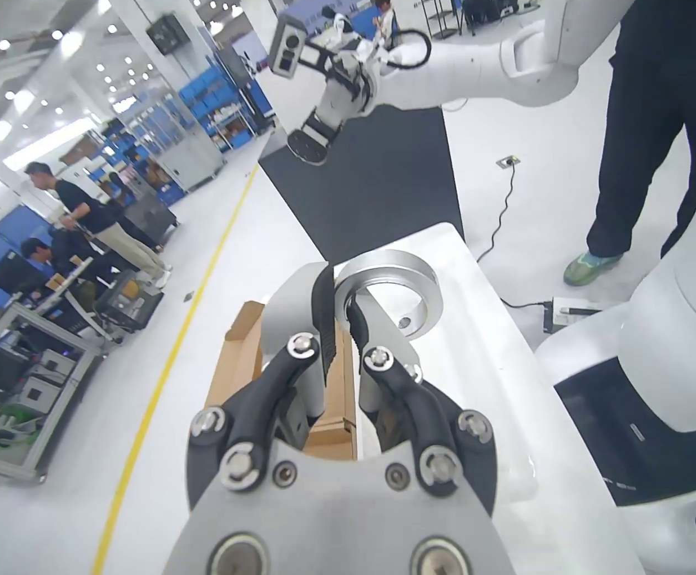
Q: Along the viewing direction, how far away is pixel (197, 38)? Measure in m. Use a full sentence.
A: The z-distance from the camera to pixel (197, 38) is 4.987 metres.
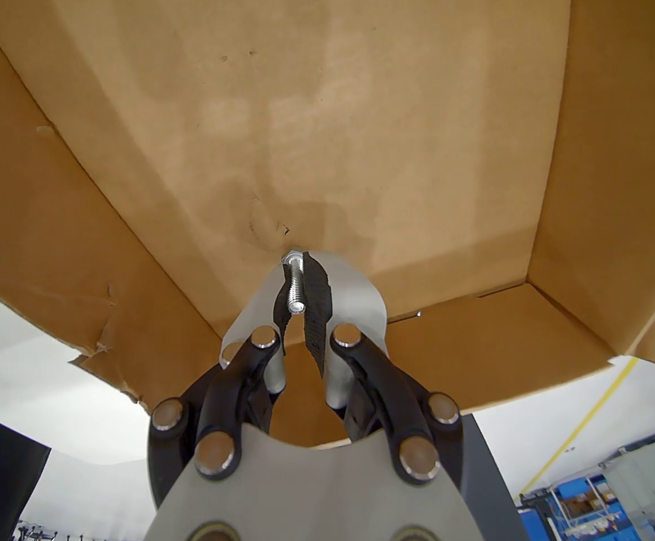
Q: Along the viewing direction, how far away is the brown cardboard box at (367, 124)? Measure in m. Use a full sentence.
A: The z-distance from the camera to the brown cardboard box at (367, 124) is 0.111 metres.
